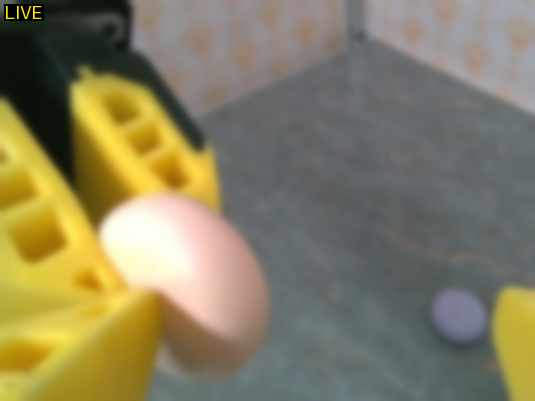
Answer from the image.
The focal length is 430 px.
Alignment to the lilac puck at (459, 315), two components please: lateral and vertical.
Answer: Right by 121 mm; down by 236 mm.
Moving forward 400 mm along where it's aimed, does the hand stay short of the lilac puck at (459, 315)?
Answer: Nope.
